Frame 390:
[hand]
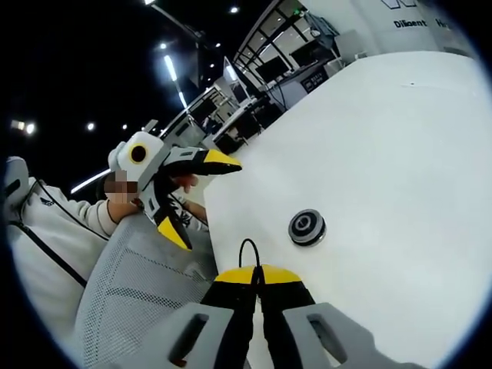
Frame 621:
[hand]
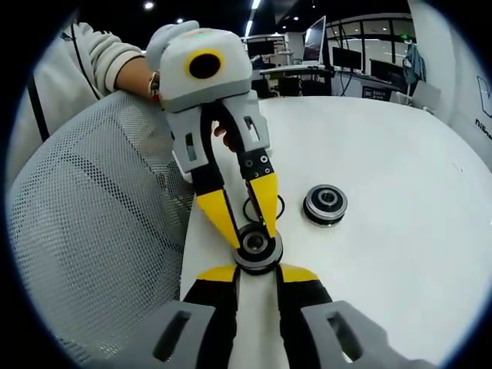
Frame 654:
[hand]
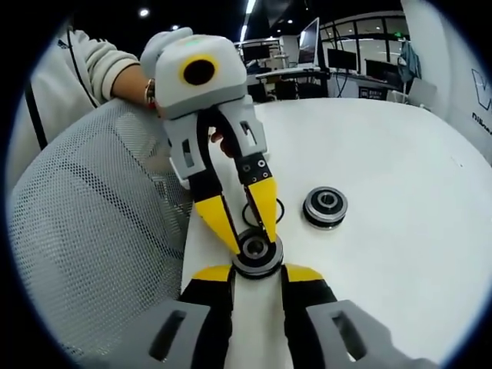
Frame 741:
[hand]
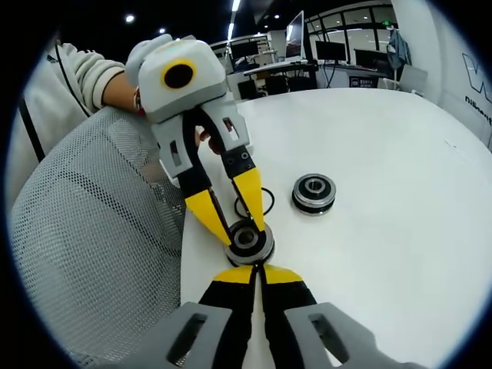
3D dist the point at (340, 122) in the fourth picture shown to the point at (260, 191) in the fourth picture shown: 0.26 meters.
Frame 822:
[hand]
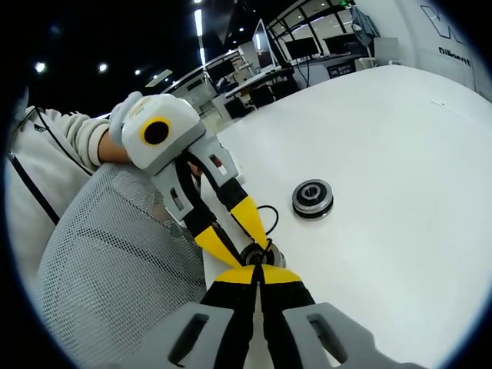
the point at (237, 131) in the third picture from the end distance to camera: 0.13 meters.
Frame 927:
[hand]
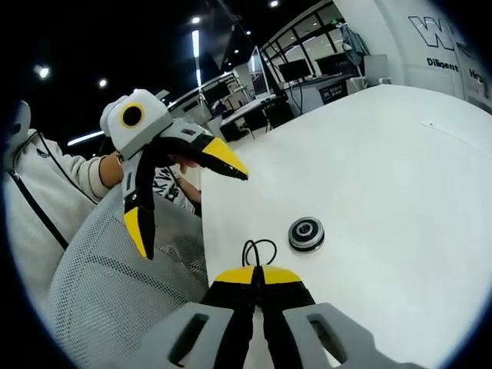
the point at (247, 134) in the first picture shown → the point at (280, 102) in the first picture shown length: 1.38 meters.
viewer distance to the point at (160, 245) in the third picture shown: 0.19 meters.
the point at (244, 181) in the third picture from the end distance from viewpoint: 0.12 meters.
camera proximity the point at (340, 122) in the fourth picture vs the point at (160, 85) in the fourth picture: The point at (160, 85) in the fourth picture.
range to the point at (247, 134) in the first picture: 3.45 meters.
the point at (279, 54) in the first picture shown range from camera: 2.90 meters.
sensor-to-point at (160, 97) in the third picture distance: 0.10 meters.
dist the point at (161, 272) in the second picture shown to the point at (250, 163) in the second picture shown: 0.17 meters.
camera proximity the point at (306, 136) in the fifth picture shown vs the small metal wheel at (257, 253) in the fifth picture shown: The small metal wheel at (257, 253) in the fifth picture shown.
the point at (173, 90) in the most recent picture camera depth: 3.89 meters.
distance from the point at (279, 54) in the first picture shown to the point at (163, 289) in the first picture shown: 4.42 meters.
